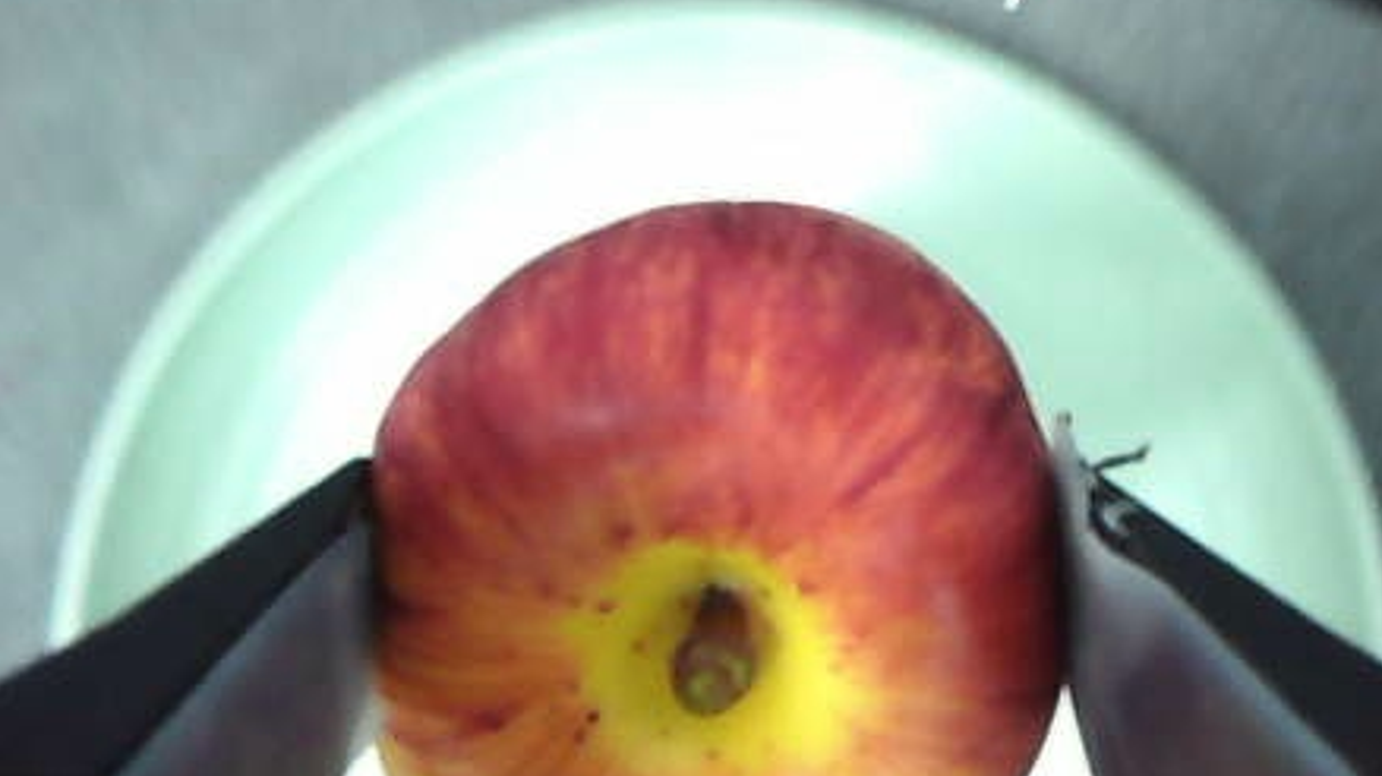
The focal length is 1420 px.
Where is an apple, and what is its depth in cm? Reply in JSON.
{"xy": [717, 531], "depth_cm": 11.4}
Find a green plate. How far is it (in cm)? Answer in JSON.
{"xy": [1146, 326], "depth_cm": 23.5}
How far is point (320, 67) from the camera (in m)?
0.268
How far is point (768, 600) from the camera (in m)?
0.117
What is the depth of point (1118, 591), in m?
0.112
